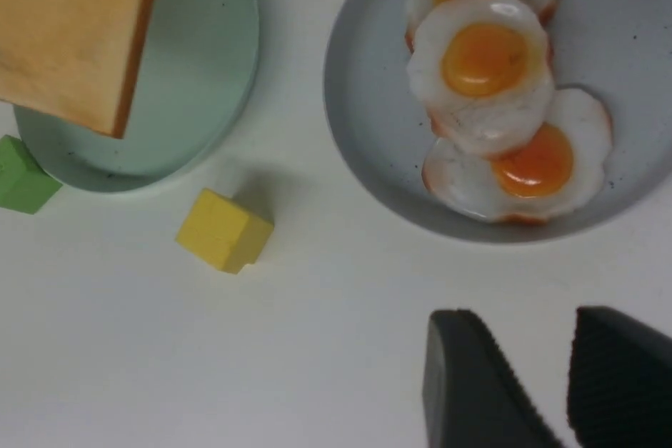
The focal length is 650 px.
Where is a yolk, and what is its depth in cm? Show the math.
Pixel: (532, 171)
Opposite edges: (505, 190), (569, 144)
Apparent size = √((569 - 505)² + (190 - 144)²) = 79 px
Physical size ≈ 3.6 cm
Depth = focal length · physical size / apparent size = 650 · 3.6 / 79 = 29.6 cm
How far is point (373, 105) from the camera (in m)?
0.362
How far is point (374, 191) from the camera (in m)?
0.337
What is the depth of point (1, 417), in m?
0.428
